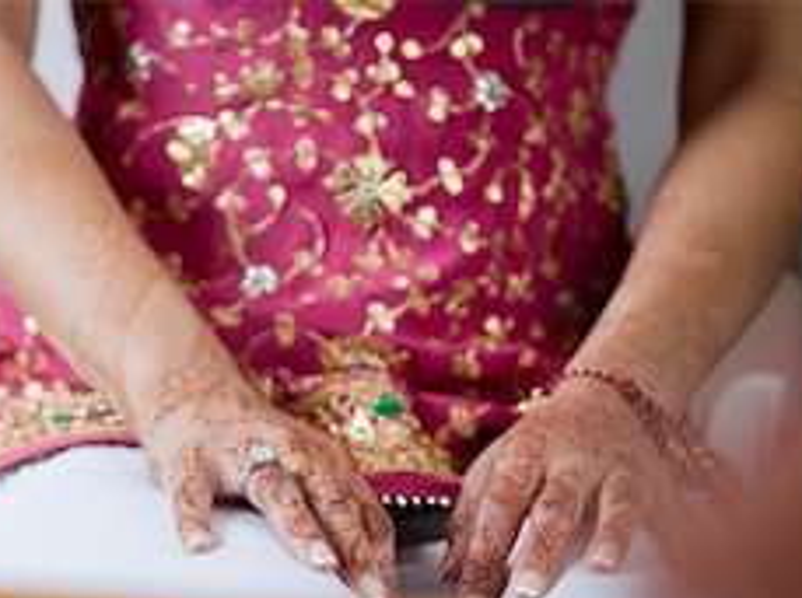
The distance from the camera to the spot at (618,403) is 114.9 cm.
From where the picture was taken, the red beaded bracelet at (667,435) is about 114.3 cm away.
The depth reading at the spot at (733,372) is 115.4 cm.
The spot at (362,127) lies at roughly 116.2 cm from the camera.
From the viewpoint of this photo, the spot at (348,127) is 116.3 cm away.
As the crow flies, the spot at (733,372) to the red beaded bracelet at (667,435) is 3.5 cm.
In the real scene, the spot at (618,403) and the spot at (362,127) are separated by 13.2 cm, point to point.
